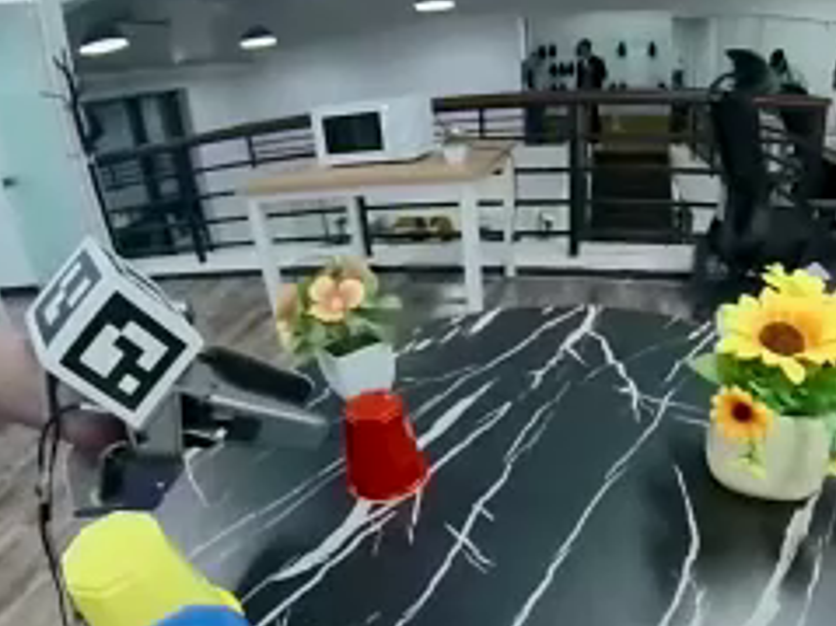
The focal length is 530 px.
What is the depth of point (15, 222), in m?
3.21
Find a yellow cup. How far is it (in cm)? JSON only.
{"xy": [127, 575], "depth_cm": 19.2}
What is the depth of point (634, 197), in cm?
325.4
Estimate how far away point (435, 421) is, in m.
0.54
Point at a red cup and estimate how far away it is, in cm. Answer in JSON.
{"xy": [383, 452], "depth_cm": 43.1}
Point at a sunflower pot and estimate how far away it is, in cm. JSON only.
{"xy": [788, 463], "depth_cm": 38.1}
